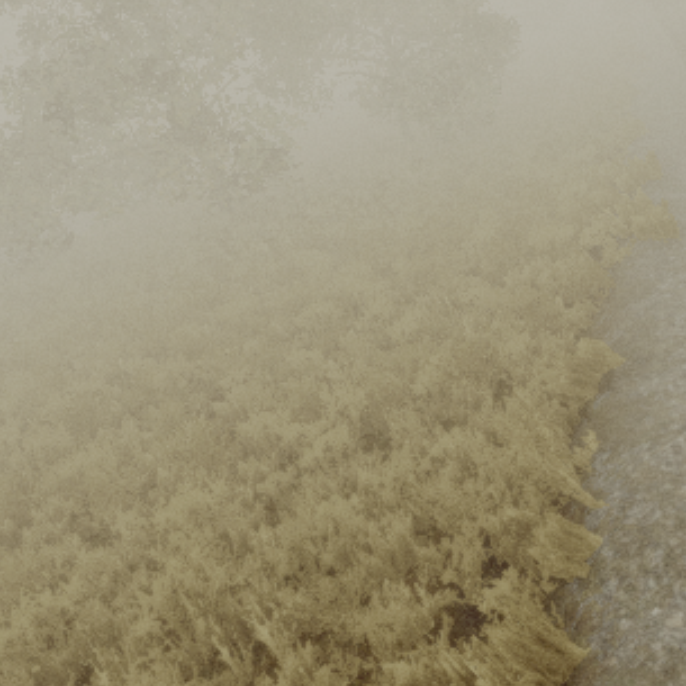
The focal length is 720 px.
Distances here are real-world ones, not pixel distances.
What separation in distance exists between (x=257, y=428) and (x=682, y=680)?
4741 mm

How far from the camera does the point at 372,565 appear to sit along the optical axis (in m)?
5.74

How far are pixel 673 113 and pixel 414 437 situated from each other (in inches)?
452

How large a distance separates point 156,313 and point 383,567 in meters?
8.11

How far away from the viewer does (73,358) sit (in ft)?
41.7

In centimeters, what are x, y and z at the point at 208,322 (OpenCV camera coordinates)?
(-217, -43, 1213)

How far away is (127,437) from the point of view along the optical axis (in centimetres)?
885

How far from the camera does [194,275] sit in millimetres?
14697

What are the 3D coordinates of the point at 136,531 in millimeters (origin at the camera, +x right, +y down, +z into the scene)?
(-1805, 1585, 6999)

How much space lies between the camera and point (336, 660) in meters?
4.89

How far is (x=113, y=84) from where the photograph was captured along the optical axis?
1579cm

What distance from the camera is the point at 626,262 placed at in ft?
27.7

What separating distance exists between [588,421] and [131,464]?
4.74 metres

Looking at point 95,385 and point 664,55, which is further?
point 664,55

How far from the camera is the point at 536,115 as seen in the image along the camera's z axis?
67.2 ft

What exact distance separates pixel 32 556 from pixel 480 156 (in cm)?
1326

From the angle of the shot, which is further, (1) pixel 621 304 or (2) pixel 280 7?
(2) pixel 280 7

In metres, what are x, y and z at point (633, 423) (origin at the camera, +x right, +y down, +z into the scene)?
(2.23, 0.58, 5.59)

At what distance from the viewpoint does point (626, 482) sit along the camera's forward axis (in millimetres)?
5073

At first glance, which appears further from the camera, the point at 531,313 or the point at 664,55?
the point at 664,55

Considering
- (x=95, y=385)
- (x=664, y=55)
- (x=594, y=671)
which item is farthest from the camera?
(x=664, y=55)

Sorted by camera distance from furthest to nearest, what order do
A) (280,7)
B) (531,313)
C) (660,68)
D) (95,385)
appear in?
(660,68), (280,7), (95,385), (531,313)

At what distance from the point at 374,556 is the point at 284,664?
1.07 m
